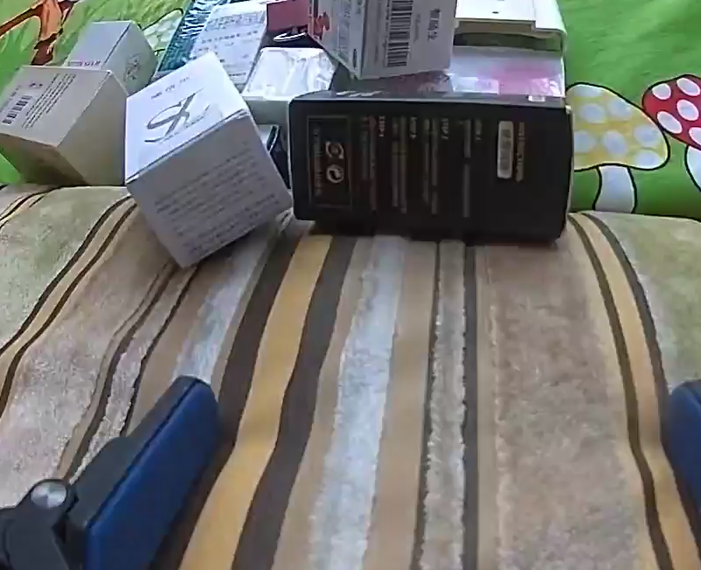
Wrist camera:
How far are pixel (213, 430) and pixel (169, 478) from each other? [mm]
19 mm
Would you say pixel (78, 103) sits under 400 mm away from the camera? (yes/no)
yes
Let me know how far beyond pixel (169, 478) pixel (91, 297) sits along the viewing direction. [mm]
64 mm
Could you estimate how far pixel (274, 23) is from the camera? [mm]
239 mm
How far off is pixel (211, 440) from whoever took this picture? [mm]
111 mm
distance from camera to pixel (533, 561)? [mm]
81 mm
